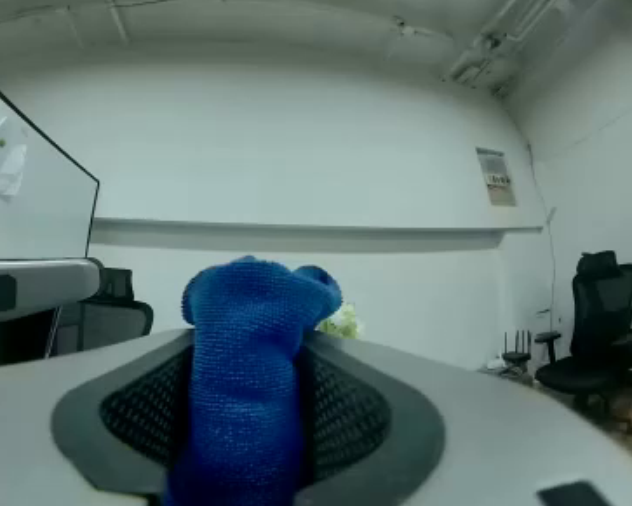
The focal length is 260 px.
**In terms of depth, which comes first from the camera: the point at (46, 242) or the point at (93, 35)?**
The point at (46, 242)

**What's the camera's distance to the point at (291, 261)? Roughly is fine. Spell it out.**
One hundred seventy-five centimetres

**need distance the point at (249, 4) to the point at (46, 242)
Roughly is fine. Spell it out.**
Two hundred ten centimetres

**Say the depth of the point at (249, 4). Roughly is fine. Spell it out.**
One hundred thirty-nine centimetres

